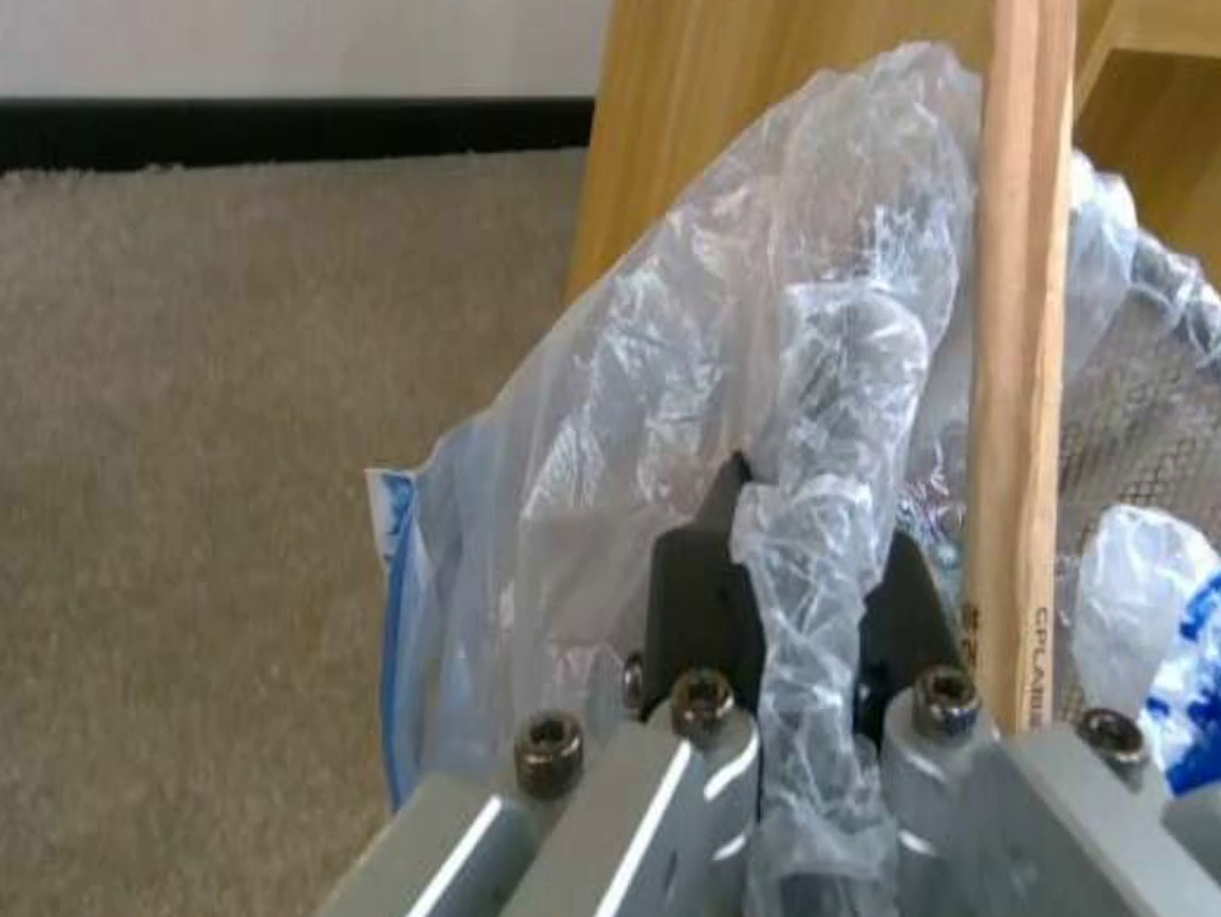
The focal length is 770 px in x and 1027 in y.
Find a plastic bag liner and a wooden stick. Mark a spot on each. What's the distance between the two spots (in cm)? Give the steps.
Plastic bag liner: pixel (784, 324), depth ~ 13.1 cm
Wooden stick: pixel (1027, 95), depth ~ 12.1 cm
Gap across the image ~ 4.6 cm
Depth gap = 13.1 - 12.1 = 1.0 cm
Total distance = sqrt(gap across the image**2 + depth gap**2) = sqrt(4.6**2 + 1.0**2) = 4.7 cm
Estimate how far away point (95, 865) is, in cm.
39.4
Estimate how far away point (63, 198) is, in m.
0.65
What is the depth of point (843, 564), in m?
0.11
